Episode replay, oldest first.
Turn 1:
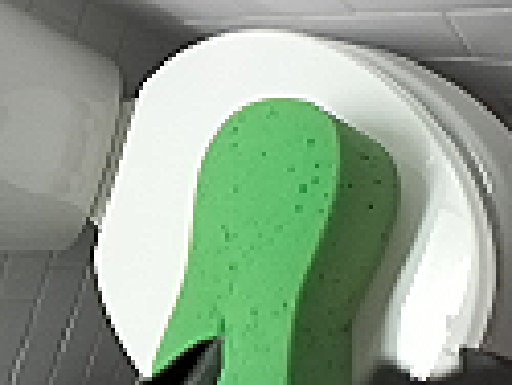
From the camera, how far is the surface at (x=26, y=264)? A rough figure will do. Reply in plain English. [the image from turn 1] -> The surface at (x=26, y=264) is at a depth of 74 centimetres.
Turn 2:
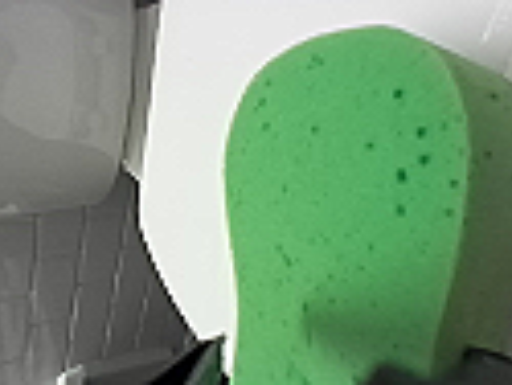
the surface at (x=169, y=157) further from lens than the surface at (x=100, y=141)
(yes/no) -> No
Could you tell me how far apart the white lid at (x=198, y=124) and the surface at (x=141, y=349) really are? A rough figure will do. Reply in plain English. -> A string stretched from the white lid at (x=198, y=124) to the surface at (x=141, y=349) would measure 83 centimetres.
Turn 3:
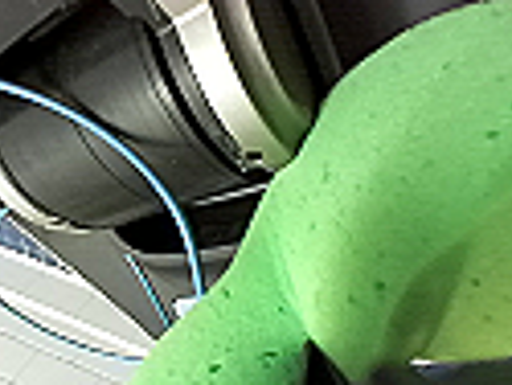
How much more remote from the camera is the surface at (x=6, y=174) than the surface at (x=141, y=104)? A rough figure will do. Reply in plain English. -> The surface at (x=6, y=174) is more remote from the camera than the surface at (x=141, y=104) by 5 centimetres.
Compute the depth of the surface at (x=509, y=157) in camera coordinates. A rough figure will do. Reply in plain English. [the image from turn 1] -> The surface at (x=509, y=157) lies at roughly 21 centimetres from the camera.
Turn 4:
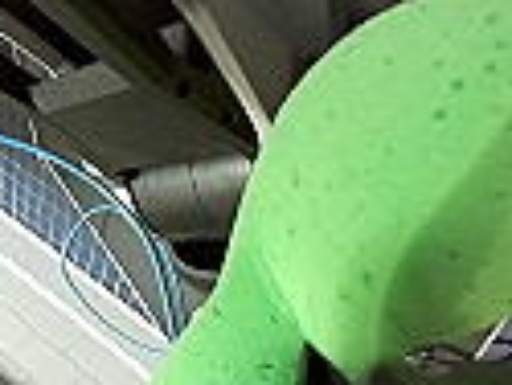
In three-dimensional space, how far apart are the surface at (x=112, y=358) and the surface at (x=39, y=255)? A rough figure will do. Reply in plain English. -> The estimated distance from the surface at (x=39, y=255) to the surface at (x=112, y=358) is 39 centimetres.
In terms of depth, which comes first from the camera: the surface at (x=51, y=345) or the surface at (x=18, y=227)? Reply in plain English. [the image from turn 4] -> Comparing how far the surface at (x=51, y=345) and the surface at (x=18, y=227) are from the camera, the nearer is the surface at (x=51, y=345).
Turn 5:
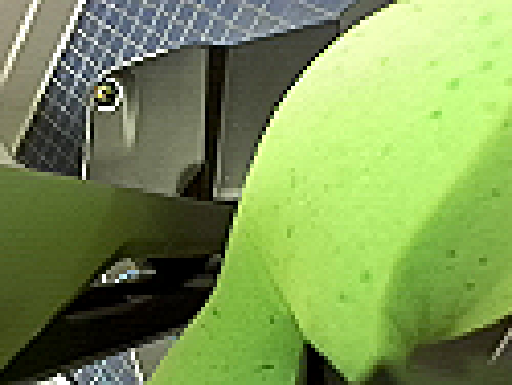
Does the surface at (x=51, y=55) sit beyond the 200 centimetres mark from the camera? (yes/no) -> No
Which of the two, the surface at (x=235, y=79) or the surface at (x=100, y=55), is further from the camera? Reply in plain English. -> Of the surface at (x=235, y=79) and the surface at (x=100, y=55), the more remote from the camera is the surface at (x=100, y=55).
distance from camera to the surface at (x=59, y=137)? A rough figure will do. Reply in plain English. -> Seen from the camera, the surface at (x=59, y=137) lies at a depth of 105 centimetres.
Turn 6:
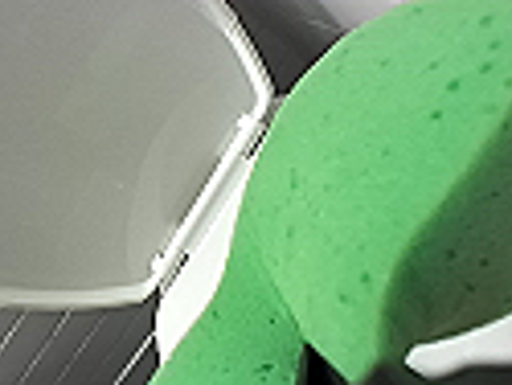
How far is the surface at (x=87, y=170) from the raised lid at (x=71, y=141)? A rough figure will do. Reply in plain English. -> distance from the surface at (x=87, y=170) to the raised lid at (x=71, y=141) is roughly 3 centimetres
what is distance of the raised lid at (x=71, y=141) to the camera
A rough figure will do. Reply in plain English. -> The photo places the raised lid at (x=71, y=141) at a depth of 34 centimetres.
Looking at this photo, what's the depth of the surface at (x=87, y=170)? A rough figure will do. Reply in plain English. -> Measured from the camera, the surface at (x=87, y=170) is 36 centimetres away.
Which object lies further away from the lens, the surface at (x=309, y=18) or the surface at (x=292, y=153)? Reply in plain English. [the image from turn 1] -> Looking at the surface at (x=309, y=18) and the surface at (x=292, y=153), the one further back is the surface at (x=309, y=18).
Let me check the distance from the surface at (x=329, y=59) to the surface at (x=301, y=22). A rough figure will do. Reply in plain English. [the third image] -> The distance from the surface at (x=329, y=59) to the surface at (x=301, y=22) is 2 centimetres.
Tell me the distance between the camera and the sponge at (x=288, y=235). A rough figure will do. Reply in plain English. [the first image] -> The sponge at (x=288, y=235) appears at a camera distance of 18 centimetres.
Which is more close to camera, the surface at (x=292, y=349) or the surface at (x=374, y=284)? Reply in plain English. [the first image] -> Comparing how far the surface at (x=292, y=349) and the surface at (x=374, y=284) are from the camera, the nearer is the surface at (x=292, y=349).
